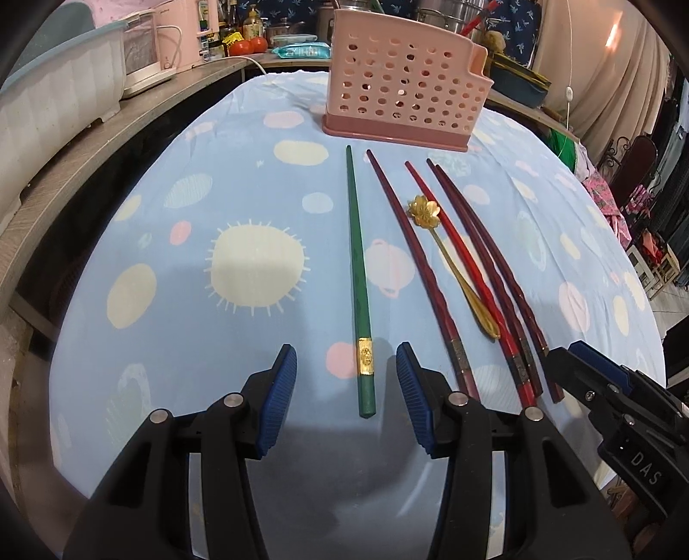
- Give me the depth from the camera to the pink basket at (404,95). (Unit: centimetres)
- Around 22.3 cm.
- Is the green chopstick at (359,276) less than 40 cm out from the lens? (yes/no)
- Yes.
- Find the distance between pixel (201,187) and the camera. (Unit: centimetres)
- Around 19.4 cm.
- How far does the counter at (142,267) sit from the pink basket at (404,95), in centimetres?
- Around 28.4 cm.
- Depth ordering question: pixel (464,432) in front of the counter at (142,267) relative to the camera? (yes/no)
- Yes.
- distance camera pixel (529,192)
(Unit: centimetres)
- Around 25.1 cm.
